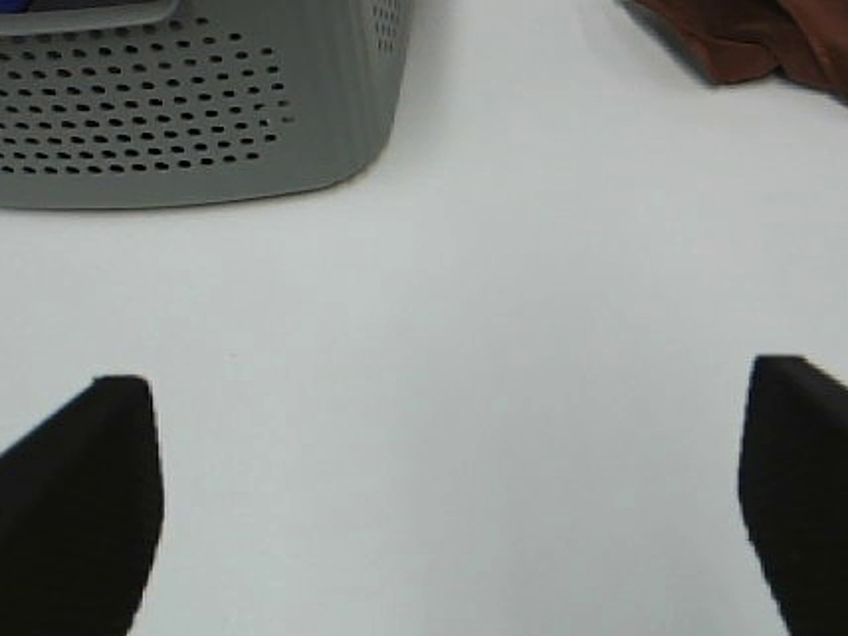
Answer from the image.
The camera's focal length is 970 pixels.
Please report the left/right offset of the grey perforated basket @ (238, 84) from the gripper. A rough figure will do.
8 cm left
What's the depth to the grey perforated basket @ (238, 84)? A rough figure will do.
41 cm
